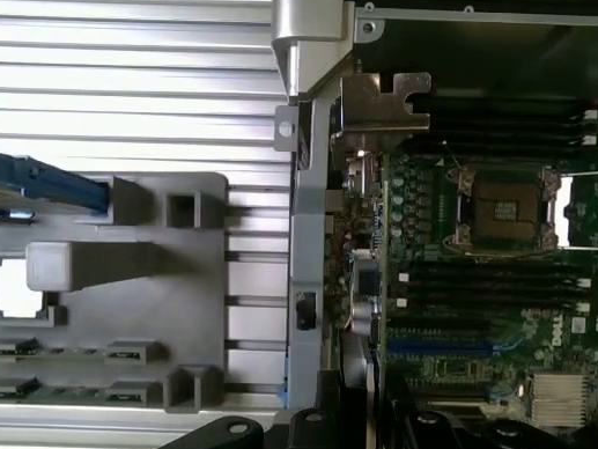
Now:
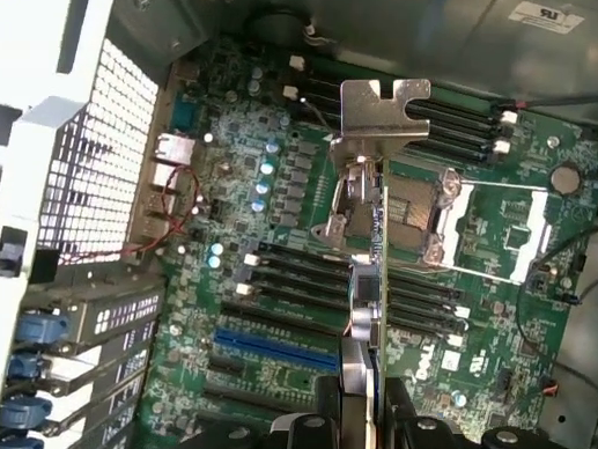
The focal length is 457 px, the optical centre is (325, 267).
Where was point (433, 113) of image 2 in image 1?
[523, 124]
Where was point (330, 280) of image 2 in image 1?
[465, 280]
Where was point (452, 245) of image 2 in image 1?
[564, 230]
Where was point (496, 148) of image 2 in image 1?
[585, 142]
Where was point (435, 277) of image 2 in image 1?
[551, 258]
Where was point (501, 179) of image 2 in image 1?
[590, 166]
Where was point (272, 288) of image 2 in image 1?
[419, 297]
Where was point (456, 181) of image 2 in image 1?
[553, 176]
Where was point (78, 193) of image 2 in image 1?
hidden
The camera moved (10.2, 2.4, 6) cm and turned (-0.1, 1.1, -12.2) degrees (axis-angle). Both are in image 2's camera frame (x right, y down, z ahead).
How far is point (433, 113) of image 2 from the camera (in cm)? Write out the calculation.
In image 1: (523, 124)
Lens distortion: small
With the camera's turn undone = (523, 124) rotated by (0.1, -1.1, 12.2) degrees = (538, 168)
Parallax in x = 538 - 433 = 105 px
Pixels from centre = 538 - 325 = 213 px
Depth = (focal length * move right - pixels from centre * move ahead) / parallax = (457 * 10.2 - 213 * 6) / 105 = (4661.4 - 1278) / 105 = 3383.4 / 105 = 32.2 cm
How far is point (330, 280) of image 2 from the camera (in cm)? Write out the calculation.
In image 1: (465, 280)
Lens distortion: small
With the camera's turn undone = (465, 280) rotated by (0.1, -1.1, 12.2) degrees = (450, 307)
Parallax in x = 450 - 330 = 120 px
Pixels from centre = 450 - 325 = 125 px
Depth = (focal length * move right - pixels from centre * move ahead) / parallax = (457 * 10.2 - 125 * 6) / 120 = (4661.4 - 750) / 120 = 3911.4 / 120 = 32.6 cm
